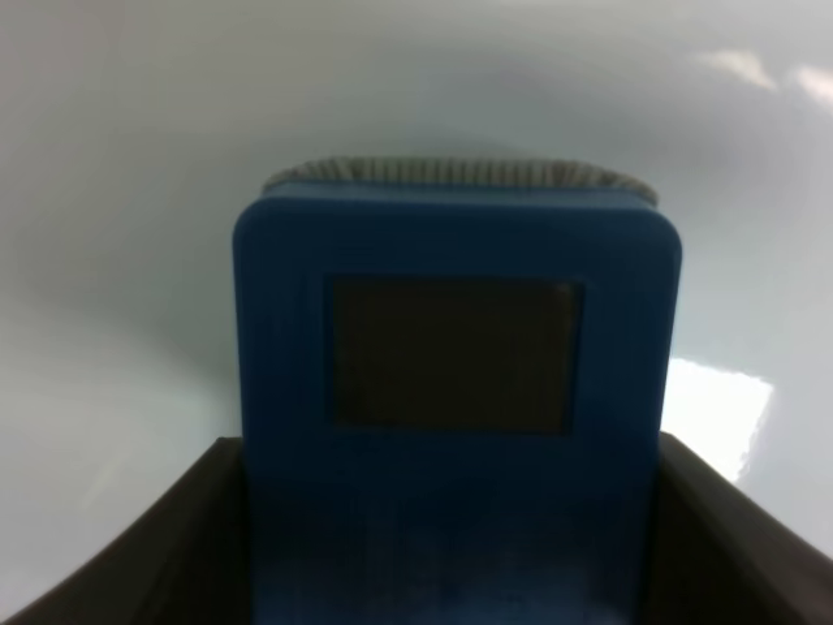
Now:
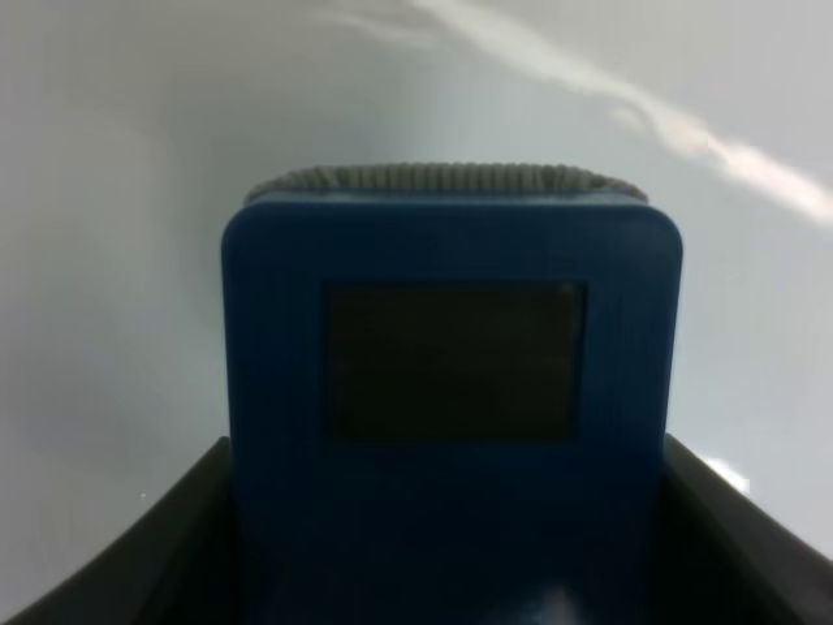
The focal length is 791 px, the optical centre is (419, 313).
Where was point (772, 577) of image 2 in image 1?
on the gripper
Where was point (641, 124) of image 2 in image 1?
out of view
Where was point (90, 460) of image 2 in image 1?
out of view
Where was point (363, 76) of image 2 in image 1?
out of view
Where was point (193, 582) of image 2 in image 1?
on the gripper
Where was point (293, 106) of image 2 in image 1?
out of view
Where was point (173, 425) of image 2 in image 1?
out of view
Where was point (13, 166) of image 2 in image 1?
out of view
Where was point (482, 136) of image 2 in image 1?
out of view
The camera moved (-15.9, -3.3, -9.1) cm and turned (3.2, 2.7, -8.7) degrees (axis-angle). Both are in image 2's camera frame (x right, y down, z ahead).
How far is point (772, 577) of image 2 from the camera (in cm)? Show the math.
In image 1: it moves with the camera, so can't triangulate
Depth ≈ 9.0 cm
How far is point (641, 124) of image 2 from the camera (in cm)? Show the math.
In image 1: out of view, so can't triangulate
Depth ≈ 23.9 cm
